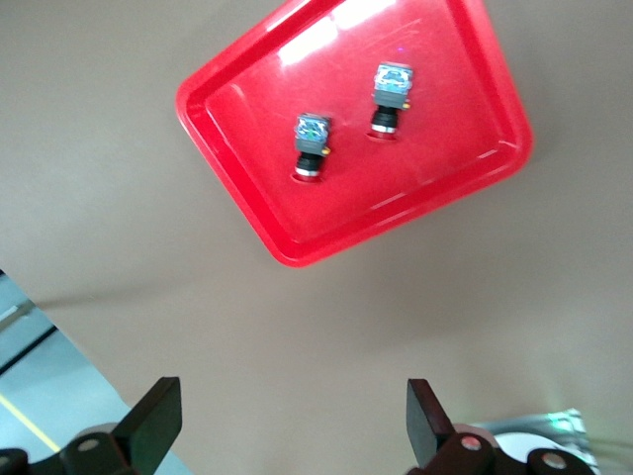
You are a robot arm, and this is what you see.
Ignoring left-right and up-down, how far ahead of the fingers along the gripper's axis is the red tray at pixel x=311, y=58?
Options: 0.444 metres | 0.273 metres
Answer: 0.273 metres
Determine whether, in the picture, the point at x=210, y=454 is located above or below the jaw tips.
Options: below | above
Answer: below
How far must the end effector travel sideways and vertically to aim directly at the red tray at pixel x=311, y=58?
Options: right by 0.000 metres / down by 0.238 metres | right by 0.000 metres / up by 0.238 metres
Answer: right by 0.000 metres / up by 0.238 metres
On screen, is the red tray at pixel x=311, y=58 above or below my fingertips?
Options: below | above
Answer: above
